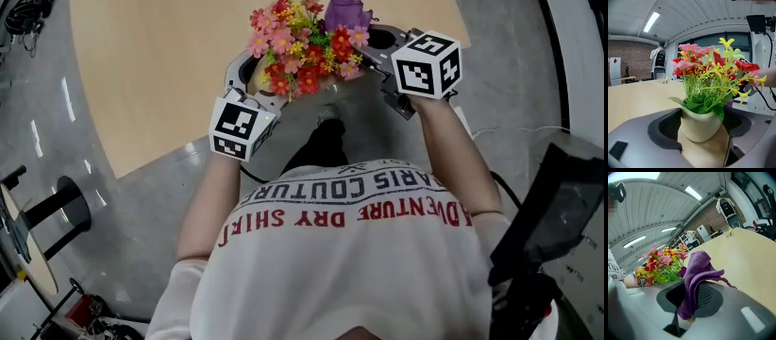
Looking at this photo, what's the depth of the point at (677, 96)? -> Around 0.344 metres.
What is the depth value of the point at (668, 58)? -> Estimated at 3.372 metres.
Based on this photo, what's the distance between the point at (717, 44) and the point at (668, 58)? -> ~3.060 metres
